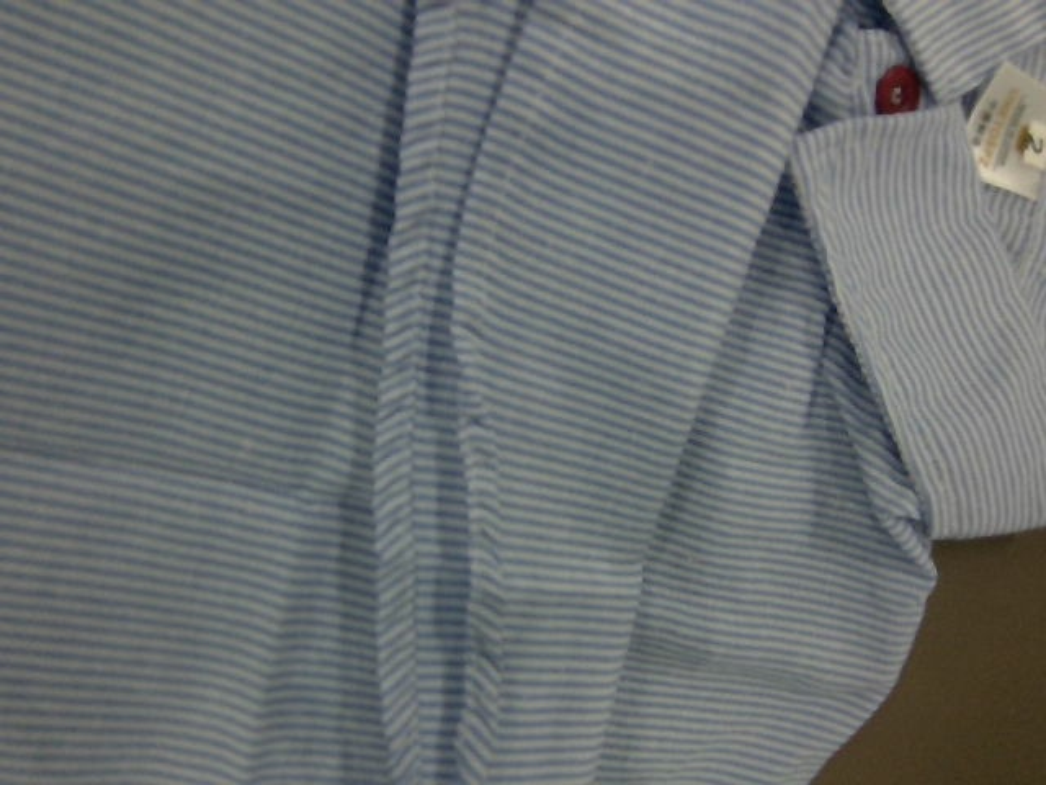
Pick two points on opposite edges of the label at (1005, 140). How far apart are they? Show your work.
True size ~ 2.9 cm
Edge pixels: (1005, 61), (1005, 190)
Size in the image = 190 - 61 = 129 px
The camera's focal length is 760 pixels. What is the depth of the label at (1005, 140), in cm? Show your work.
Depth = focal length * true size / size in the image = 760 * 2.9 / 129 = 17.1 cm
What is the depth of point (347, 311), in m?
0.145
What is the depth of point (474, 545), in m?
0.148
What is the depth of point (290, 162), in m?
0.136
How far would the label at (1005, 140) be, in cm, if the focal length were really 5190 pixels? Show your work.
Depth = focal length * true size / size in the image = 5190 * 2.9 / 129 = 116.7 cm
